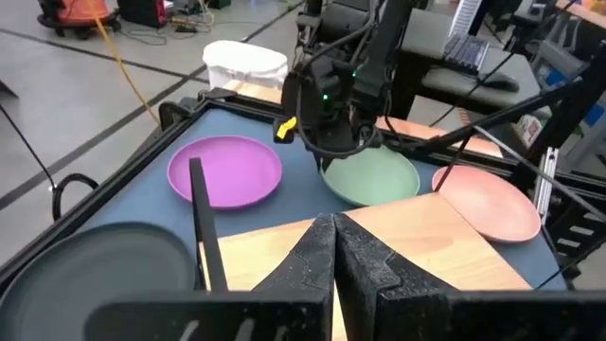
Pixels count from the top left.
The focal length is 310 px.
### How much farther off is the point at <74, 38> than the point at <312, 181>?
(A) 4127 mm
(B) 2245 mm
(B)

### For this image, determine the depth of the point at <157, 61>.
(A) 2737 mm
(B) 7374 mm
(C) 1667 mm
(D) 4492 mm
(A)

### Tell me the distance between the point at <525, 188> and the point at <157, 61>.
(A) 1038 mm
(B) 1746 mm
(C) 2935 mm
(C)

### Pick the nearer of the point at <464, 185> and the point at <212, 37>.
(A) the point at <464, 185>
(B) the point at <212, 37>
(A)

